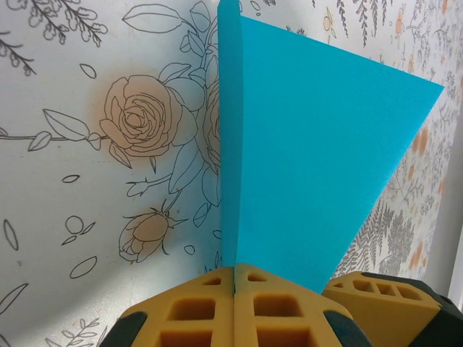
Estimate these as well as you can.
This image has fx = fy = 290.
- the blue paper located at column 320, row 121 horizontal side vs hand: right
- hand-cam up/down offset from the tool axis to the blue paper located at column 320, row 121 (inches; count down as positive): -2
